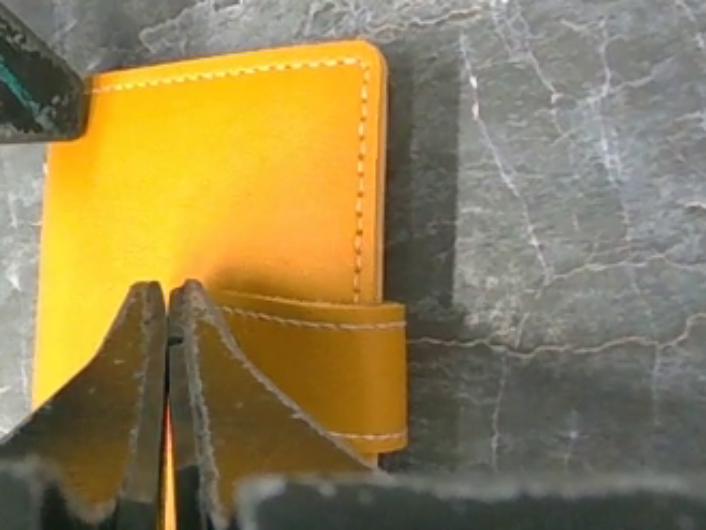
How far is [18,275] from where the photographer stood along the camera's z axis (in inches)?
8.00

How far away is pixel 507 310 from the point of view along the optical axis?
15.2 cm

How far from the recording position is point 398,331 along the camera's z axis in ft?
0.493

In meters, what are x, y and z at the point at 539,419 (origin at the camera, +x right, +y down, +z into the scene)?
(0.027, 0.023, 0.149)

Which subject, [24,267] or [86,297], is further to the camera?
[24,267]

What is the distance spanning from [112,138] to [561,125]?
7.9cm

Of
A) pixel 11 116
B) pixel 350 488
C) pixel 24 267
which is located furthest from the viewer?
pixel 24 267

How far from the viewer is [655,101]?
14.4 centimetres

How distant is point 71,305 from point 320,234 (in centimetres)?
5.3

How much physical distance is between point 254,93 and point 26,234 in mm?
79

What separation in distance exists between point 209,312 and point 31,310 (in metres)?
0.090

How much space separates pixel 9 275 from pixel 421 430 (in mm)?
104

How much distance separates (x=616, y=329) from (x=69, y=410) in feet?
0.280

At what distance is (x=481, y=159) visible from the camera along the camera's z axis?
0.155 meters

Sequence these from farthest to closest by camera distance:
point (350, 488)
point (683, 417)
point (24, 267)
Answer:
point (24, 267)
point (683, 417)
point (350, 488)

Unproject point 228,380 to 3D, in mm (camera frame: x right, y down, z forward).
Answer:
(-14, 13, 101)

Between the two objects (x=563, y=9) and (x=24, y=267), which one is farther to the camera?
(x=24, y=267)

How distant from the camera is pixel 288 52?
0.154m

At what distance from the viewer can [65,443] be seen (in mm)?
82

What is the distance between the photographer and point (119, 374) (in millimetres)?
101

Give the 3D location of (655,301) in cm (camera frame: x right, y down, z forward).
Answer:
(4.2, 0.5, 14.2)

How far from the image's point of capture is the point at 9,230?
0.206 meters
